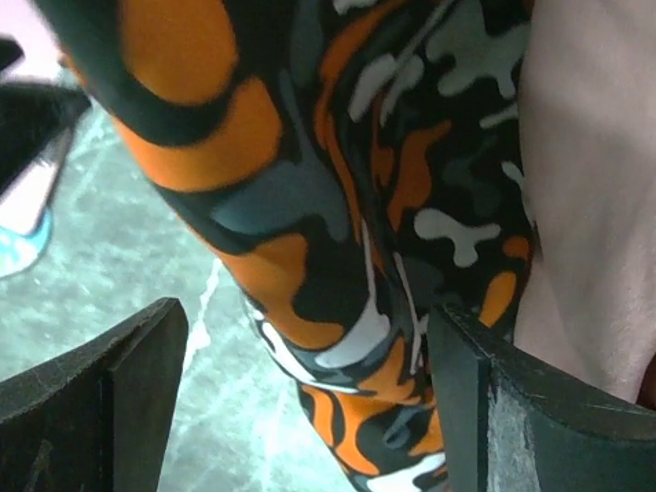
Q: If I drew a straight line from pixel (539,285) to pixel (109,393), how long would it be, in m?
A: 0.240 metres
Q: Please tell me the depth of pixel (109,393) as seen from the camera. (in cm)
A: 9.7 centimetres
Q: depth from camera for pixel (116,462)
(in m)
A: 0.100 metres
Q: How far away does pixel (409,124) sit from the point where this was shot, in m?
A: 0.273 metres
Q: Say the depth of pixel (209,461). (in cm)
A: 43.0 centimetres
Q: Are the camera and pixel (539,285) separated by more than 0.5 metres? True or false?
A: False
